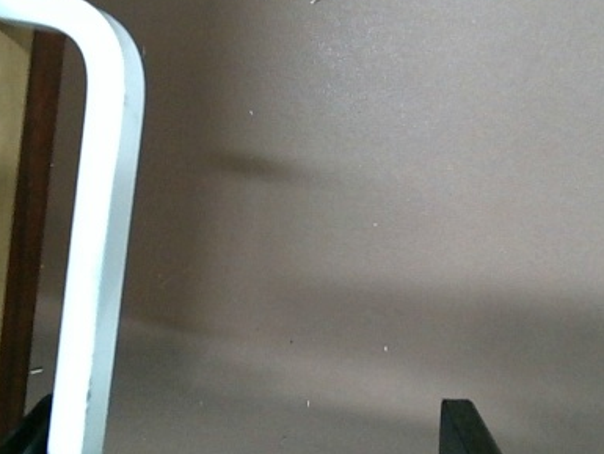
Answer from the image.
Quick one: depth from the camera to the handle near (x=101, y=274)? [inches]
4.5 in.
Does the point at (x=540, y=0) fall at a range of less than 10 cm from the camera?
No.
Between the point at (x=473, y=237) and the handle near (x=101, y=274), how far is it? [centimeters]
17.7 cm.
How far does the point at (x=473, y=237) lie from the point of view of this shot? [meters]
0.253 m.
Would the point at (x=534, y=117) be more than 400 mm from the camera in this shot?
No.
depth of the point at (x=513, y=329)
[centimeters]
25.5 cm.
